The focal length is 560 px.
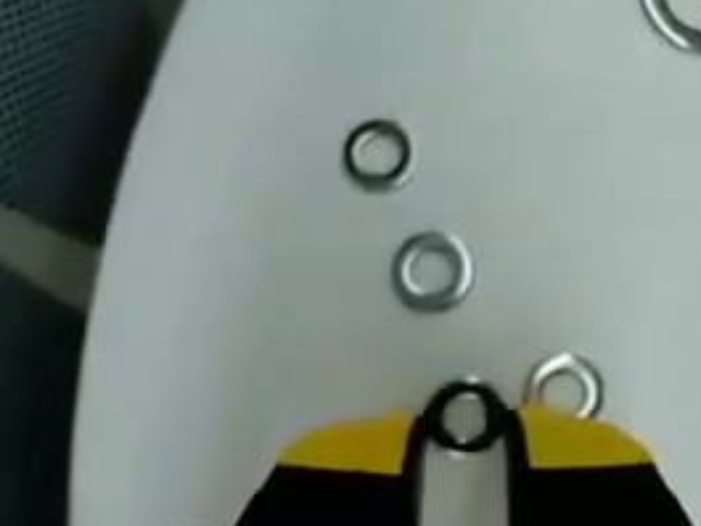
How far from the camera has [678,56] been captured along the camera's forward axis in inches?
5.17

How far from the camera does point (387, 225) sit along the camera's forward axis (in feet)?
0.458

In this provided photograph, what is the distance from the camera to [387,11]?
15.0 centimetres

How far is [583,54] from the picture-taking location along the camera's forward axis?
137mm

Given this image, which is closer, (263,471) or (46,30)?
(263,471)

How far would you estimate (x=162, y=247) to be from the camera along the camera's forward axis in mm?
151

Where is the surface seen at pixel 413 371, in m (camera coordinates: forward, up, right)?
(0.133, -0.026, 0.015)

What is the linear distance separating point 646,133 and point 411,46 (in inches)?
2.74

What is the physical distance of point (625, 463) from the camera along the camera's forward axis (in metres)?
0.081

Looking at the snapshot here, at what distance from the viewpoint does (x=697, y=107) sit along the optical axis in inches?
5.05

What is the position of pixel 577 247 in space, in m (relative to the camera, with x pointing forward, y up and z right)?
(0.130, 0.003, 0.055)

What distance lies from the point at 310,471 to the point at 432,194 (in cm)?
7.8

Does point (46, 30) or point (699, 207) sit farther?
point (46, 30)

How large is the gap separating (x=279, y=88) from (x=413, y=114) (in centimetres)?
4.0

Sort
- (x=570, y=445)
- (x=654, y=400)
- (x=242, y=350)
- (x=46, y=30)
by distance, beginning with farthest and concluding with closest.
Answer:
(x=46, y=30)
(x=242, y=350)
(x=654, y=400)
(x=570, y=445)

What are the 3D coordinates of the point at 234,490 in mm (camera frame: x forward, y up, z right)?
(136, -60, -32)

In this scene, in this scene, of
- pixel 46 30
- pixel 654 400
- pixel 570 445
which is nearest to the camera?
pixel 570 445

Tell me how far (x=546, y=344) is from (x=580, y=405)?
17mm

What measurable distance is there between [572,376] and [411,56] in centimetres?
9.5

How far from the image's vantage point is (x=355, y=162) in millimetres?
144

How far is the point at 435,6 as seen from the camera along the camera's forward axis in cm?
14.8

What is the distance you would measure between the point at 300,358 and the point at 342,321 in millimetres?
14

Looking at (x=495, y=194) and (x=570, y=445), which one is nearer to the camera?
(x=570, y=445)
